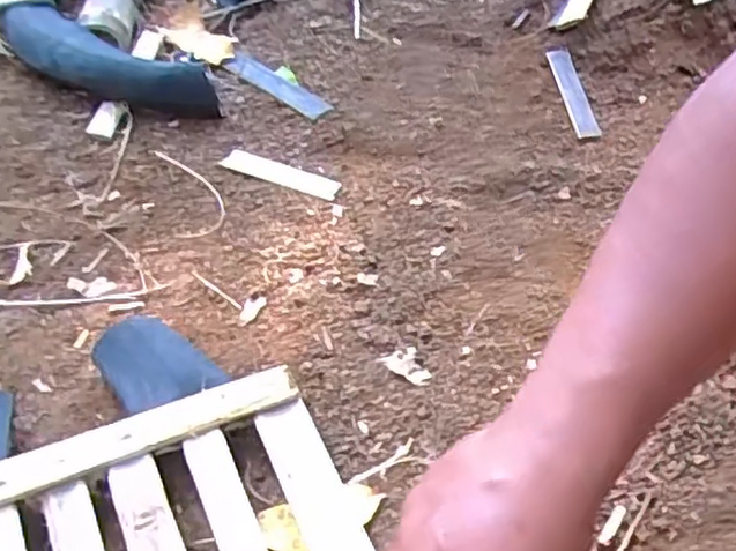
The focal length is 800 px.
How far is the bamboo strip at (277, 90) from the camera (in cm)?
87.1
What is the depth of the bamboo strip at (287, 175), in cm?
77.0
